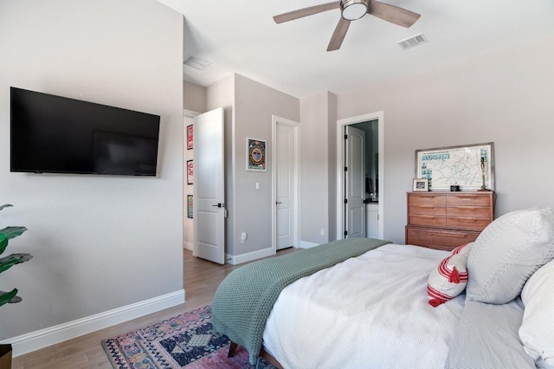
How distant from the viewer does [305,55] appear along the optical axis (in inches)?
132

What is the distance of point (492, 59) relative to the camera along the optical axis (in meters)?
3.25

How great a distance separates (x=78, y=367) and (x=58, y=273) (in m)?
0.65

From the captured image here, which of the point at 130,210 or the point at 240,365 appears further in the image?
the point at 130,210

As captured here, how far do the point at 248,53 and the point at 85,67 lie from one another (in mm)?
1834

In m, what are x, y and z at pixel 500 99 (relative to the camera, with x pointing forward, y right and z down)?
(3.19, 2.66, -1.01)

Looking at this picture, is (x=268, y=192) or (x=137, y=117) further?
(x=268, y=192)

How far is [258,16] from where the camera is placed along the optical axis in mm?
2604

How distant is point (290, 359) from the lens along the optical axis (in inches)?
50.4

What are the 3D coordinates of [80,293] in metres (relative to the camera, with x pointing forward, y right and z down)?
(2.02, -1.48, 0.82)

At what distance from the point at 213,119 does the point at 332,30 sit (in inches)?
77.5

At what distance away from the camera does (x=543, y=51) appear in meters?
2.95

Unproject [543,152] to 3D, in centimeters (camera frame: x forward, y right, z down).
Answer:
(293, 291, -35)

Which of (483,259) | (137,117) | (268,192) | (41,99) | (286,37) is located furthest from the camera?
(268,192)

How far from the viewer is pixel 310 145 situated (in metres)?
4.75

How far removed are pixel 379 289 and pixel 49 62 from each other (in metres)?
2.62

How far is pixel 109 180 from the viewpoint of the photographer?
7.10ft

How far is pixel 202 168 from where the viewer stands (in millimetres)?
4102

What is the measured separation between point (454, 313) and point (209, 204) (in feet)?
11.1

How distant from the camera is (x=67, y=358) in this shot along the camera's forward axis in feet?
5.76

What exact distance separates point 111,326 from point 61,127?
1.56m

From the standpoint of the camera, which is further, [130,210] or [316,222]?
[316,222]

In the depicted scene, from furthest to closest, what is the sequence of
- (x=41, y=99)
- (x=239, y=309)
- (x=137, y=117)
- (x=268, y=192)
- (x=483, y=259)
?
(x=268, y=192)
(x=137, y=117)
(x=41, y=99)
(x=239, y=309)
(x=483, y=259)
